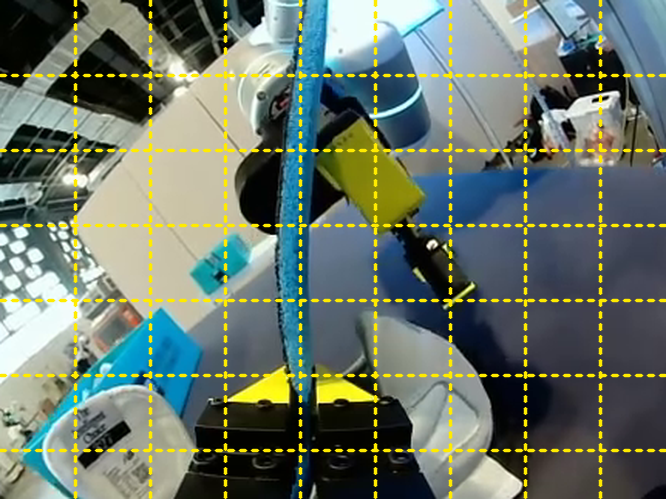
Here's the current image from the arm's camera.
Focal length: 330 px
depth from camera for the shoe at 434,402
11 cm.
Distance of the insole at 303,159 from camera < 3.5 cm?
No.
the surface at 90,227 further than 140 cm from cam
Yes.
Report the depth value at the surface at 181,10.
421 cm.
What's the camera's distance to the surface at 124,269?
228 cm.
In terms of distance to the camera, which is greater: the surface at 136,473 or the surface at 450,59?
The surface at 450,59.
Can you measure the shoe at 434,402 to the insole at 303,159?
10 cm.
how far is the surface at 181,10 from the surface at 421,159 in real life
529 cm.
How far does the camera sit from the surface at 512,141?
223 cm.
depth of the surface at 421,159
221 cm.
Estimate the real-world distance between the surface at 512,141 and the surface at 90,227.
352 cm.
